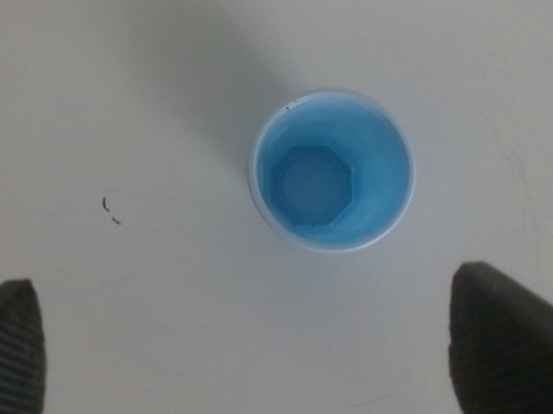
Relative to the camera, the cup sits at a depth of 35.8 centimeters.
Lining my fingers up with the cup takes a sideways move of 4.9 centimeters to the right.
